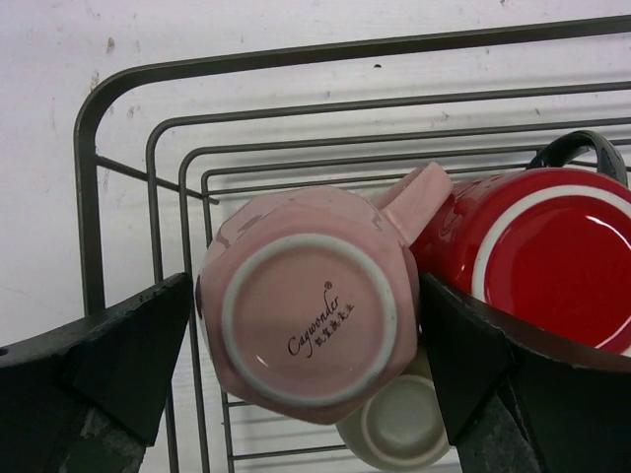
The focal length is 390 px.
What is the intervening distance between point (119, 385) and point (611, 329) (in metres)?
0.156

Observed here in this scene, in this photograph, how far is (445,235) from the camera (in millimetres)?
140

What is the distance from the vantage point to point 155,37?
0.233 meters

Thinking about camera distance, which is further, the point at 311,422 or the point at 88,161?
the point at 88,161

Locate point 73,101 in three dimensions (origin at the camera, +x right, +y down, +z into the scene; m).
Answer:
(-0.152, -0.084, 0.233)

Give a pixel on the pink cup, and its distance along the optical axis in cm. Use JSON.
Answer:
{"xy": [306, 315], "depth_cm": 10.4}

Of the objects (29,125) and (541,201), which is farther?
(29,125)

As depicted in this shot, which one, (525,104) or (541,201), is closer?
(541,201)

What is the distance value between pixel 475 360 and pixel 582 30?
0.113 m

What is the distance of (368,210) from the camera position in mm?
117

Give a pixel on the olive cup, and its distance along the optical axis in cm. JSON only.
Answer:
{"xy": [399, 429], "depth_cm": 16.5}

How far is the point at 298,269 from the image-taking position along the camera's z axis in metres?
0.102

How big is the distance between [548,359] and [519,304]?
0.072 metres

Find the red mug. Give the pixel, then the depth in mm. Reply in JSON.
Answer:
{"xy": [537, 256], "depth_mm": 132}

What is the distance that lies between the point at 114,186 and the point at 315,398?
0.196 metres

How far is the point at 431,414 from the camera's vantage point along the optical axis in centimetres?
16.5

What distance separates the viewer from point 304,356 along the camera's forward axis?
10.4cm

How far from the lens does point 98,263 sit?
12.7 cm

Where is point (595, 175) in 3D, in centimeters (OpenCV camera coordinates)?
(9.5, -2.2, 13.2)

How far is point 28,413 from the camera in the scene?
0.213ft
